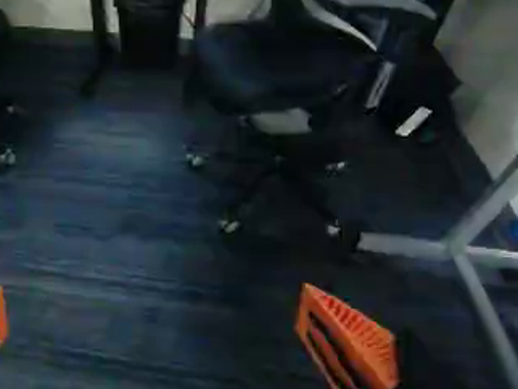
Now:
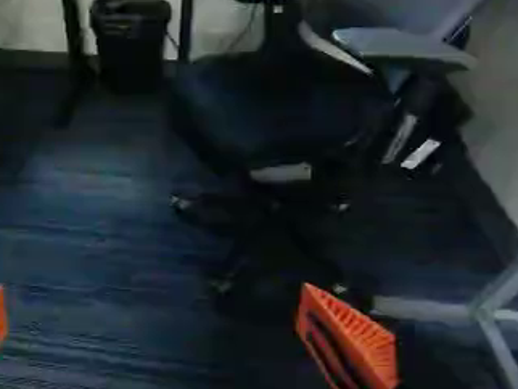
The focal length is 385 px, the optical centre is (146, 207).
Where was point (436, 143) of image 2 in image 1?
[428, 111]
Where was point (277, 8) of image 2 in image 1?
out of view
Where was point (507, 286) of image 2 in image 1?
[478, 222]
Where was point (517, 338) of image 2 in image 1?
[488, 273]
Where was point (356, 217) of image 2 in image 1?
[352, 174]
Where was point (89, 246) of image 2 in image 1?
[113, 194]
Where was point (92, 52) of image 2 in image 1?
[114, 30]
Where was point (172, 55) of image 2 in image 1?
[188, 32]
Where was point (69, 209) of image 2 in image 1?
[95, 164]
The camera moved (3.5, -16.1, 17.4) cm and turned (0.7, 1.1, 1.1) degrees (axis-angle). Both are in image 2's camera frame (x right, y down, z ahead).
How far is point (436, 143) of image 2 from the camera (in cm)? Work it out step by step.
Same point in image 1: (428, 111)
Lens distortion: small
With the camera's turn undone = (428, 111) rotated by (-0.7, -1.1, -1.1) degrees = (414, 112)
Disparity in y = 112 − 143 = -31 px
Pixels from centre = 112 − 207 = -95 px
Depth = (focal length × move down − pixels from centre × move ahead) ÷ disparity = (385 × (-16.1) − (-95) × 17.4) ÷ (-31) = (-6198.5 − (-1653)) ÷ (-31) = -4545.5 ÷ (-31) = 146.6 cm
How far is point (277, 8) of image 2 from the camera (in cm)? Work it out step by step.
Same point in image 1: out of view, so can't triangulate
Estimated depth ≈ 110.5 cm
